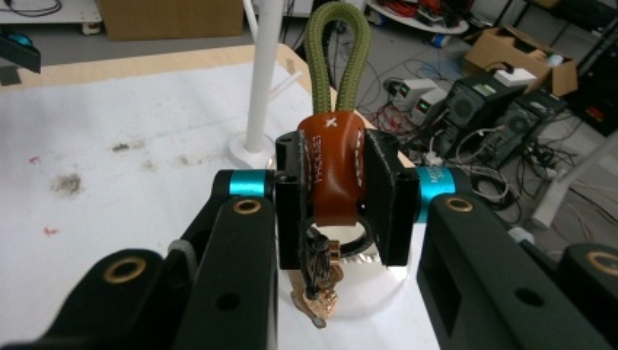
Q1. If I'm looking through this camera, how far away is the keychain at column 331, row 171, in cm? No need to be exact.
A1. Close to 11 cm.

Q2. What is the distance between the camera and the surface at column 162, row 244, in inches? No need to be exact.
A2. Estimated at 12 in.

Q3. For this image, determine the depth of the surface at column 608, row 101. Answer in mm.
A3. It's roughly 2039 mm from the lens.

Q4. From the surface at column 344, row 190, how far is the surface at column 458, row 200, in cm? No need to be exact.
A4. Somewhere around 4 cm.

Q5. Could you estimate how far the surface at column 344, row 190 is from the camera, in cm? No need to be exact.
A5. 11 cm from the camera.

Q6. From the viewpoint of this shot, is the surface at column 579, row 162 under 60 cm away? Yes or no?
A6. no

